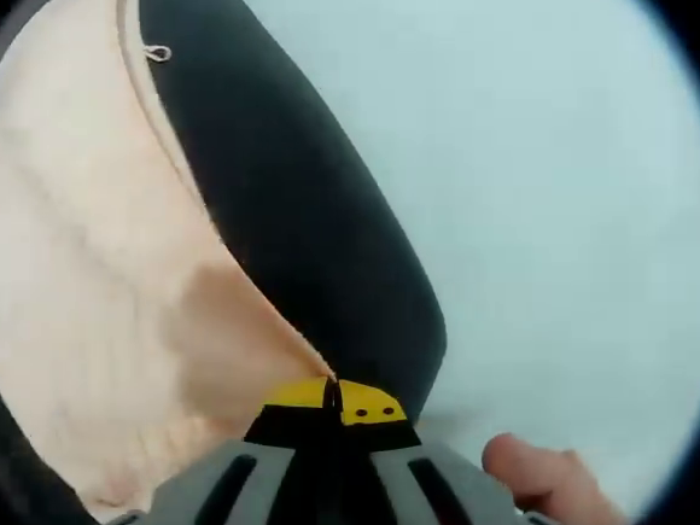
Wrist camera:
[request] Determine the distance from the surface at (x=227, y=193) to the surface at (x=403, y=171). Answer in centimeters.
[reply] 22.4cm
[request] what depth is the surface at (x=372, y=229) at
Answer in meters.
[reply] 0.280m
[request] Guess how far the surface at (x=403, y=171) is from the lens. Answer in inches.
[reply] 12.1in
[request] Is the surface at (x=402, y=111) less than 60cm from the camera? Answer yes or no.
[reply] Yes
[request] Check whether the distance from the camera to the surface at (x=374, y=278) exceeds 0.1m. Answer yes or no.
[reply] Yes
